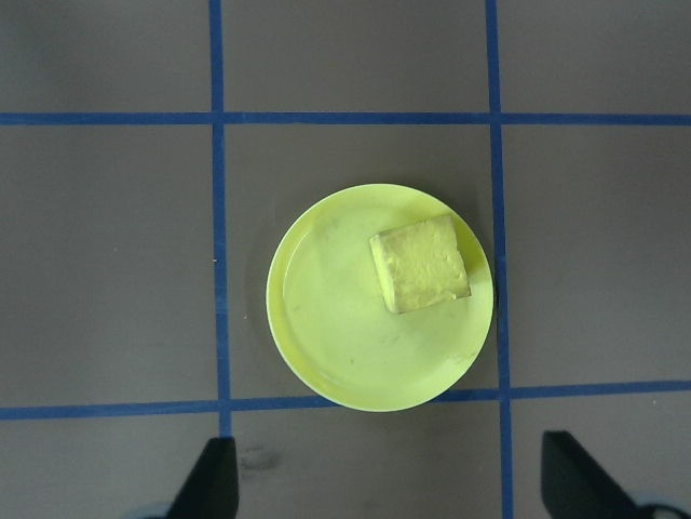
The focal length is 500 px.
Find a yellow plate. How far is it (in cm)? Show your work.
Pixel: (370, 359)
Edge pixels: (380, 184), (380, 410)
Size in the image = 410 - 184 = 226 px
Real size ~ 18.5 cm
Distance from the camera = focal length * real size / size in the image = 500 * 18.5 / 226 = 40.9 cm
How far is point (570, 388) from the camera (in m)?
0.440
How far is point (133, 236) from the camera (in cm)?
41.4
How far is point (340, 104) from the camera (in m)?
0.427
